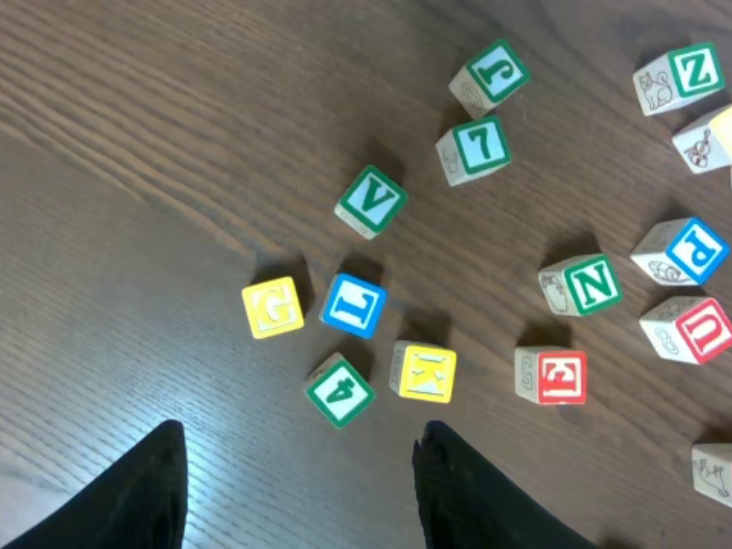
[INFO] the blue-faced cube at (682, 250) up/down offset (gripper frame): down: 43 mm
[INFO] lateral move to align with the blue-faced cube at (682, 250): right: 228 mm
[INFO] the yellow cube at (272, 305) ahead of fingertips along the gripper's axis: 176 mm
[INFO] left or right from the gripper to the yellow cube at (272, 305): left
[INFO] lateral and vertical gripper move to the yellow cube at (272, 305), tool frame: left: 14 mm; down: 68 mm
